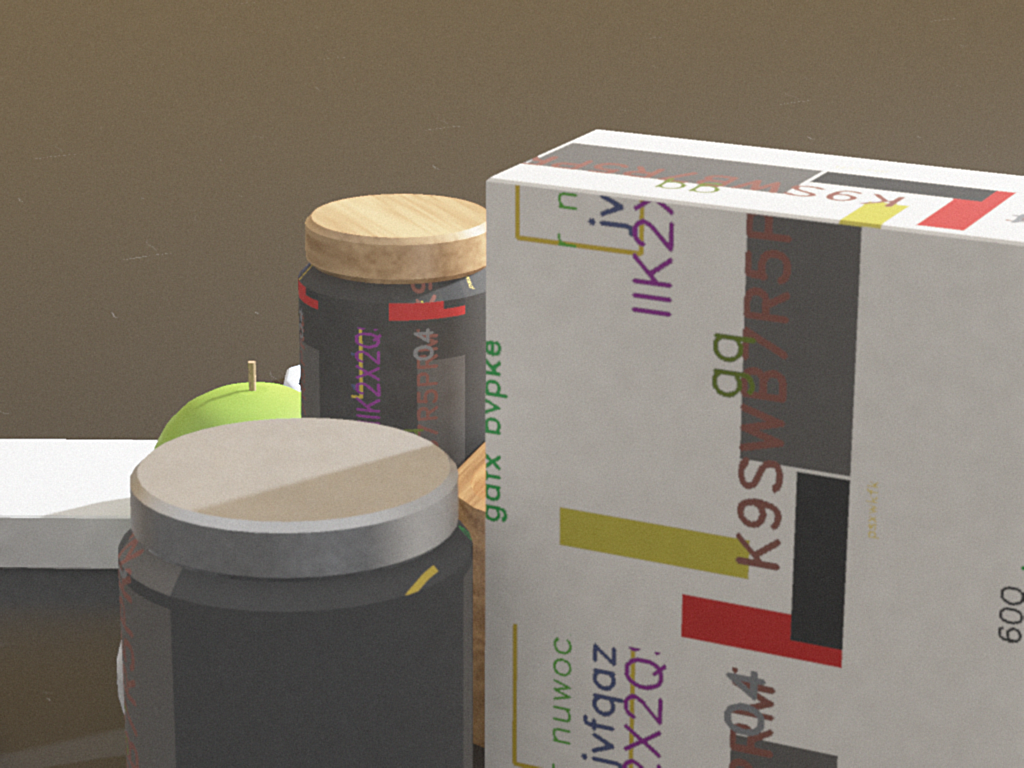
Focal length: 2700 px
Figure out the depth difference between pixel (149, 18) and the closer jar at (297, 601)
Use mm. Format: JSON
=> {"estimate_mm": 1392}
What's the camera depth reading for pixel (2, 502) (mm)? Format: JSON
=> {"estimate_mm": 958}
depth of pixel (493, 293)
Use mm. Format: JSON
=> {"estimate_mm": 639}
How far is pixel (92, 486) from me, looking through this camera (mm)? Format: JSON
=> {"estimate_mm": 974}
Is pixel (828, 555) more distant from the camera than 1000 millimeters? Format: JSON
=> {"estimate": false}
